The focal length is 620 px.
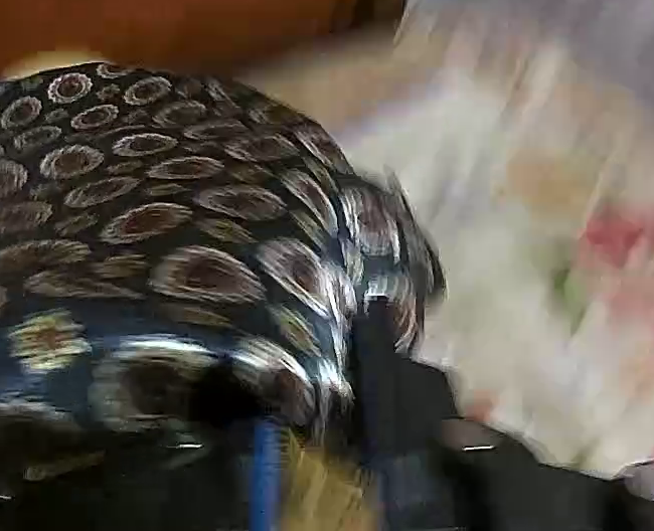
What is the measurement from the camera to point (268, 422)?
0.298 feet

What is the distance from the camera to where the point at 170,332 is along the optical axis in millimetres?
86

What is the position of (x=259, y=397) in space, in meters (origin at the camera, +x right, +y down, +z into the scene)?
(-0.010, 0.019, 0.090)

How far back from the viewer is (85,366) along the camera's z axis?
0.081 meters

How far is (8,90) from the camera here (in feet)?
0.572

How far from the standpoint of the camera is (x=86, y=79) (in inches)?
7.01

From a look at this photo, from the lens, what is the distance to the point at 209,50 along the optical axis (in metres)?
1.002

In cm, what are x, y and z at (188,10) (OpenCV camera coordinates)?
(-21.8, -39.1, 90.5)

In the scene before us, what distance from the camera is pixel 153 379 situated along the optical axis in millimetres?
85

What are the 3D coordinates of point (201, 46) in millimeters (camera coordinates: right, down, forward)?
(-209, -358, 984)

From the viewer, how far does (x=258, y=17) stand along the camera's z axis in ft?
3.396

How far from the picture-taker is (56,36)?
0.759 m
